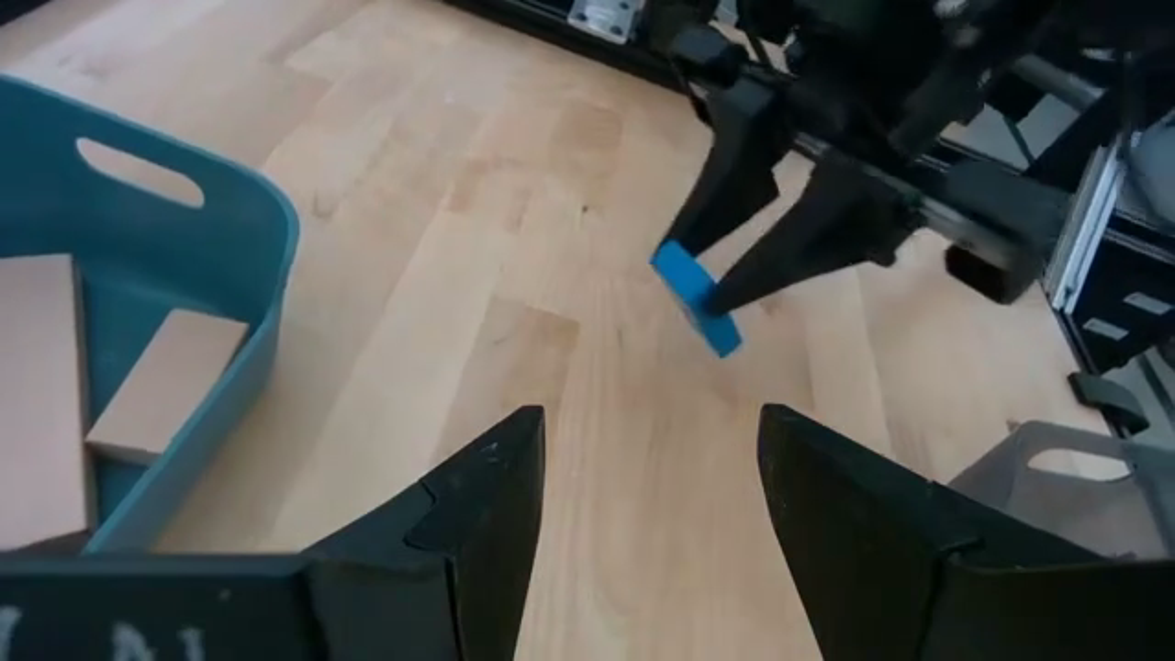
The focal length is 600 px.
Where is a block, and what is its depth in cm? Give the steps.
Location: (177, 369)
Edges: (118, 457), (214, 316)
Span in pixels = √((214 − 118)² + (457 − 316)²) = 171 px
Real span ≈ 6.3 cm
Depth = focal length × real span ÷ span in pixels = 600 × 6.3 ÷ 171 = 22.1 cm
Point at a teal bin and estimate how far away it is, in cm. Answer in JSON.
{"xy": [166, 254], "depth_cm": 24.1}
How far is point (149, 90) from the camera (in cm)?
32.9
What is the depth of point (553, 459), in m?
0.27
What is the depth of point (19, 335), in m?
0.21
